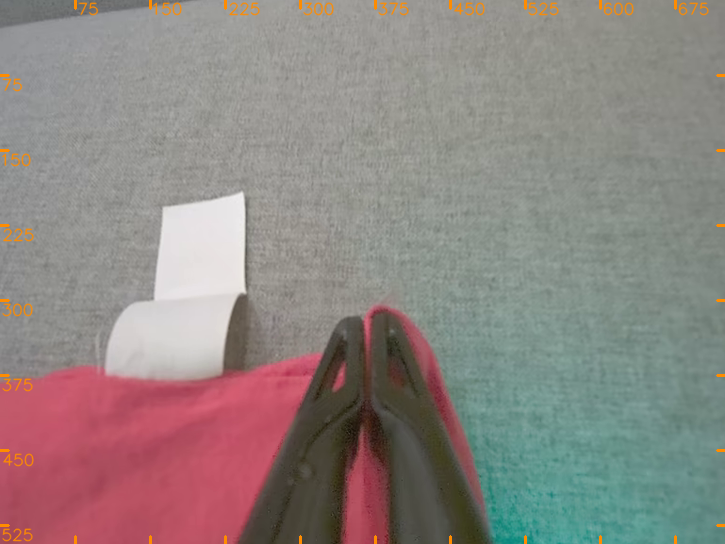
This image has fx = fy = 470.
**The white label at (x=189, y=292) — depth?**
Approximately 130 millimetres

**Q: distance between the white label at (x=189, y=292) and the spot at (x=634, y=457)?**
Approximately 116 millimetres

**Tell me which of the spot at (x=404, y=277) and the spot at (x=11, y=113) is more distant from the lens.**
The spot at (x=11, y=113)

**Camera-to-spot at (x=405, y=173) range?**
Approximately 141 millimetres

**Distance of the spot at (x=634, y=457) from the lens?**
Approximately 97 millimetres

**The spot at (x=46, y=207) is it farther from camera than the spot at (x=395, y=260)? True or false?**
True

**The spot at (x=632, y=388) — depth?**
Approximately 103 millimetres

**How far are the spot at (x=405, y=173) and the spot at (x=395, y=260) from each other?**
Approximately 31 millimetres

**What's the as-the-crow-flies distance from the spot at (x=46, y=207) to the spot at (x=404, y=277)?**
Approximately 120 millimetres

